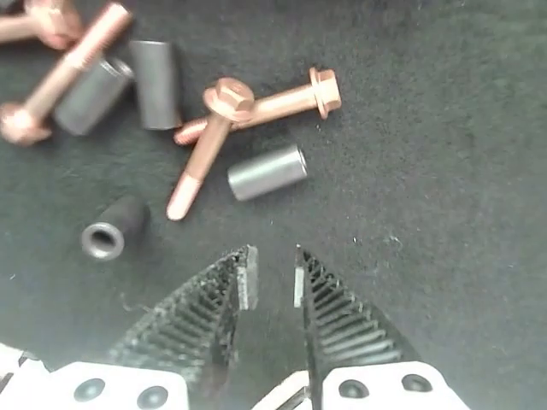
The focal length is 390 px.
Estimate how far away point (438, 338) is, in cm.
23.1
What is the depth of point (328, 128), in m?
0.189
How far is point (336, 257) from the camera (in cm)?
21.6
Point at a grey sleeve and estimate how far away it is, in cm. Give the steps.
Position in the image: (267, 171)
Opposite edges: (229, 187), (304, 158)
Span in pixels = sqrt((304 - 229)^2 + (187 - 158)^2) = 80 px
Real span ≈ 3.9 cm
Depth = focal length * real span / span in pixels = 390 * 3.9 / 80 = 19.0 cm
